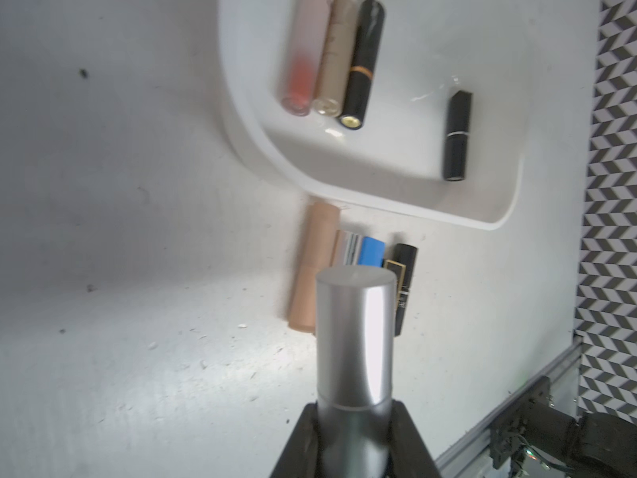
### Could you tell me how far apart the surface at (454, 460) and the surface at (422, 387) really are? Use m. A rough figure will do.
Roughly 0.14 metres.

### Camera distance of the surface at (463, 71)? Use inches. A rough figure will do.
Roughly 10 inches from the viewpoint.

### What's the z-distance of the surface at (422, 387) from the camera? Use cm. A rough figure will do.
Estimated at 28 centimetres.

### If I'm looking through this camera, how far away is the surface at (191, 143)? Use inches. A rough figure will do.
The surface at (191, 143) sits about 6 inches away.

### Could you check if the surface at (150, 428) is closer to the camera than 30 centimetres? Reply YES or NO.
YES.

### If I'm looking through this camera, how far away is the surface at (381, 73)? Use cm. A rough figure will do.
23 centimetres.

